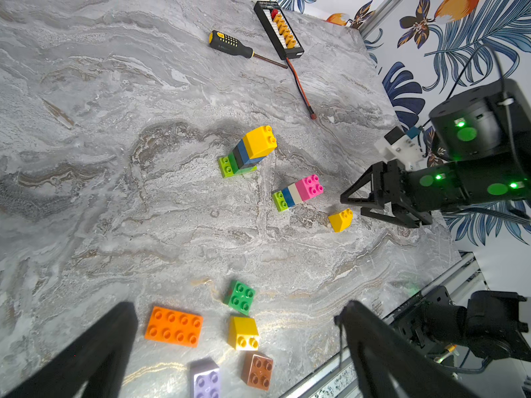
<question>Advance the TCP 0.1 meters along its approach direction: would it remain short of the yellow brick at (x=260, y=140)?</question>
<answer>yes</answer>
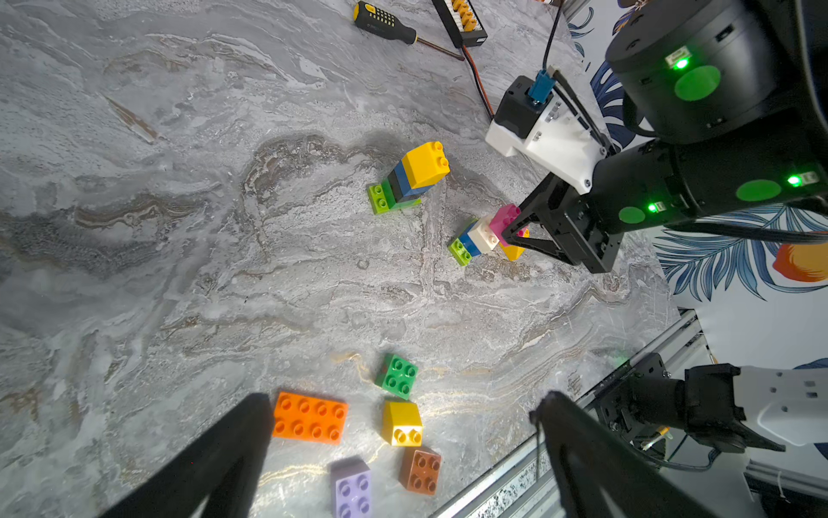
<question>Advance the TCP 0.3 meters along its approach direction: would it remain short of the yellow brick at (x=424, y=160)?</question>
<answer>no</answer>
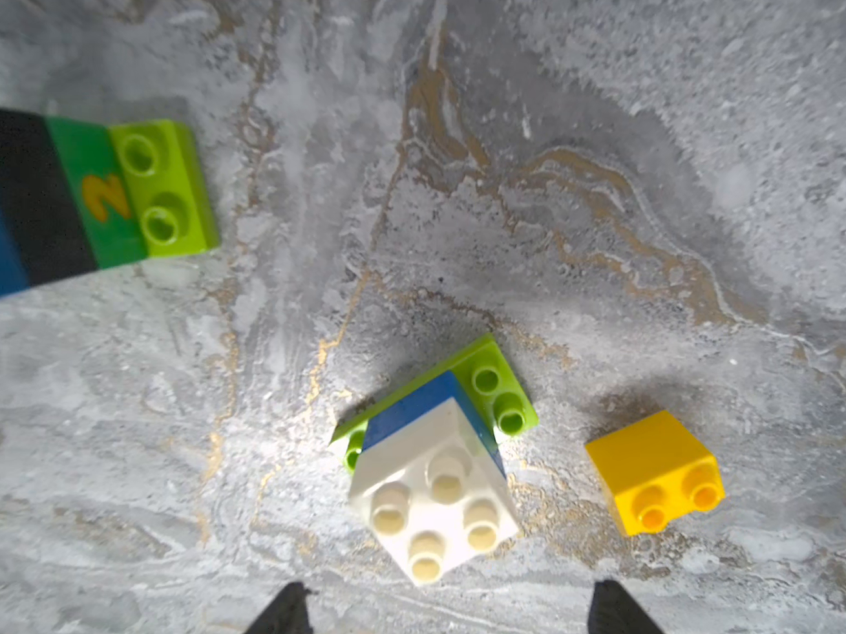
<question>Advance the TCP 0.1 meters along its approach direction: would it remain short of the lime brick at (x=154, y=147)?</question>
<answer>no</answer>
